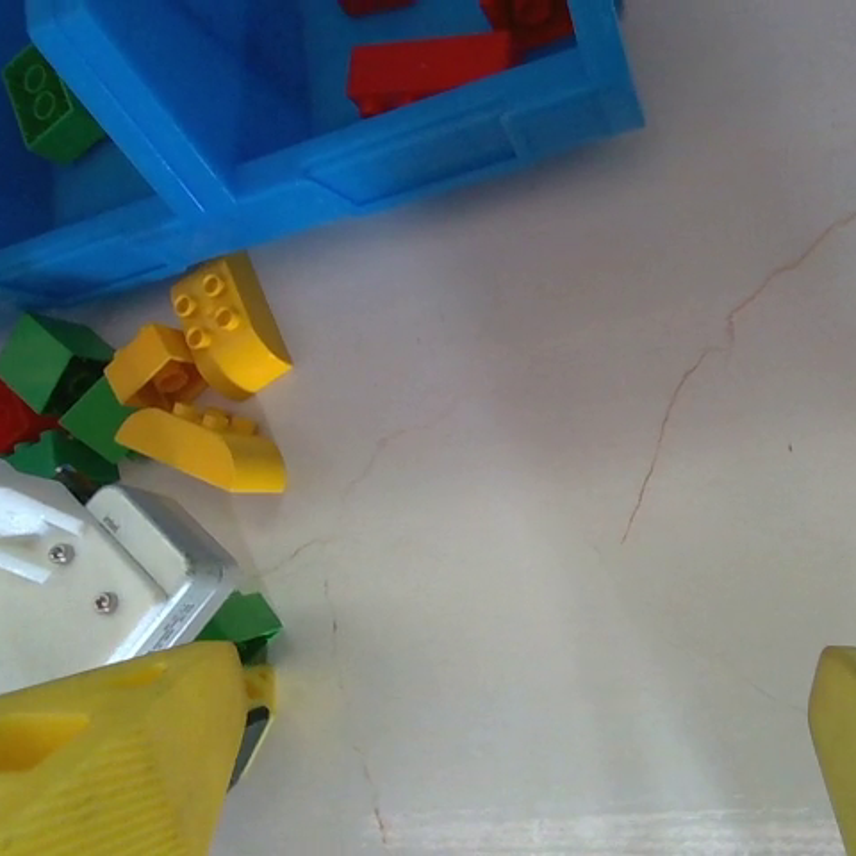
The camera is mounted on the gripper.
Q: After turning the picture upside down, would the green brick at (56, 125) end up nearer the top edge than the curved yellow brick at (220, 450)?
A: No
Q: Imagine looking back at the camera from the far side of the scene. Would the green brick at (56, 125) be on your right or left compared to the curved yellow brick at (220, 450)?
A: Right
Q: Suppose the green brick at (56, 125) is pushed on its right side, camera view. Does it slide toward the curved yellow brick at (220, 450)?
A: No
